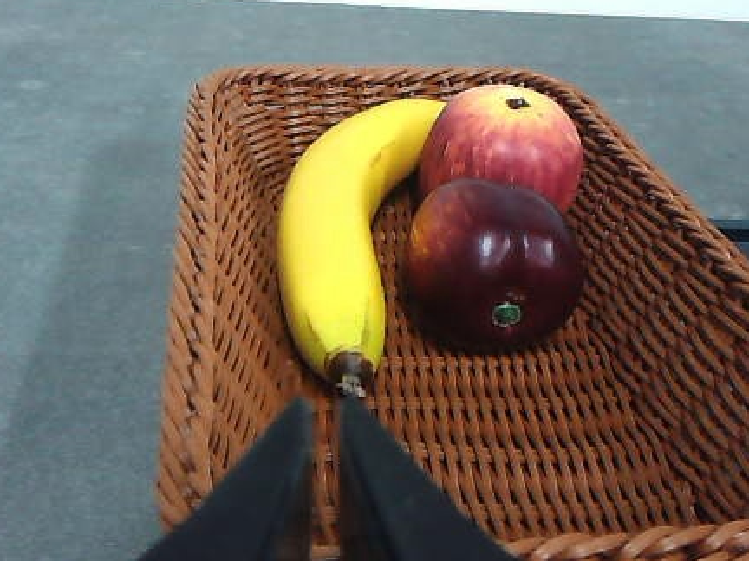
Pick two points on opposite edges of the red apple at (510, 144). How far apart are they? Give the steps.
Actual size ≈ 6.6 cm
Endpoints: (428, 135), (583, 153)
Size in pixels = sqrt((583 - 428)^2 + (153 - 135)^2) = 156 px
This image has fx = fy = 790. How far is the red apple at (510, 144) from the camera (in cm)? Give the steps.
Depth = focal length * actual size / size in pixels = 790 * 6.6 / 156 = 33.4 cm
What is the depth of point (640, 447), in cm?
26.6
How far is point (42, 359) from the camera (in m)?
0.297
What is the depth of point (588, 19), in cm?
71.1
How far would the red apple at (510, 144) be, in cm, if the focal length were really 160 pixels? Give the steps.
Depth = focal length * actual size / size in pixels = 160 * 6.6 / 156 = 6.8 cm
